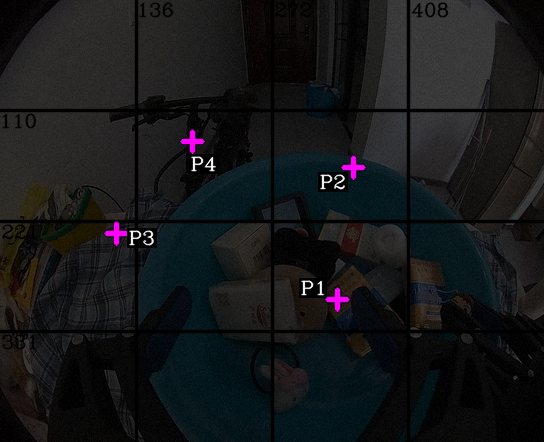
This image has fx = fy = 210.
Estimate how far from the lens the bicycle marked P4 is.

It's 572 millimetres away.

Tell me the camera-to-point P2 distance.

Roughly 258 millimetres from the viewpoint.

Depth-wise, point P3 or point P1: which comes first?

It looks like point P1 is nearer.

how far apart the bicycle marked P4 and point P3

Roughly 390 millimetres in a straight line.

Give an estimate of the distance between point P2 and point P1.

approx 171 millimetres

